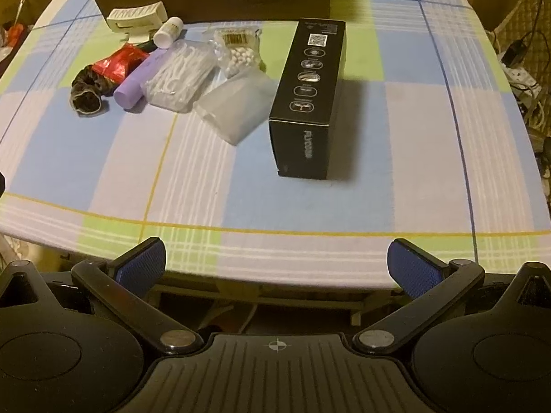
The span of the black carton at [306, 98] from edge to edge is 2 in.
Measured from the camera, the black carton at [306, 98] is 10 in away.
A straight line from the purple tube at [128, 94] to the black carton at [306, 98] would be 8 in long.
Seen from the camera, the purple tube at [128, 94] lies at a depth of 14 in.
